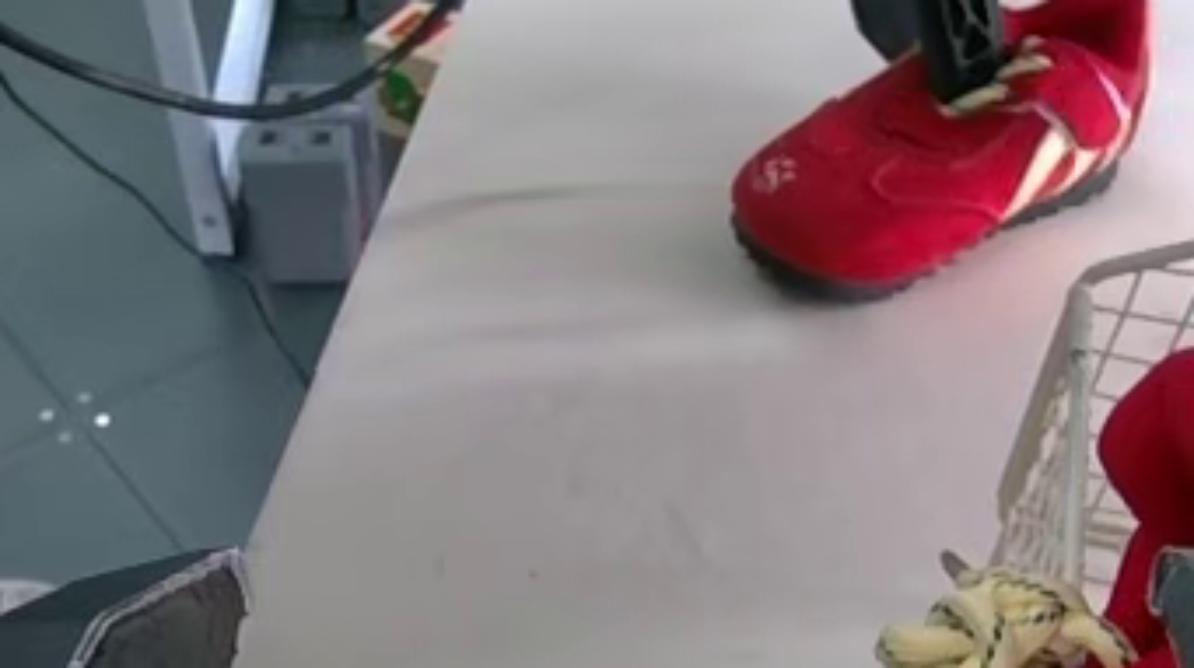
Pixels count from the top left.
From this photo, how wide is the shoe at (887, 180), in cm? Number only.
6.5
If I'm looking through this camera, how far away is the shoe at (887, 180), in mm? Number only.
425
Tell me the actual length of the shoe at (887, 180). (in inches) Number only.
5.9
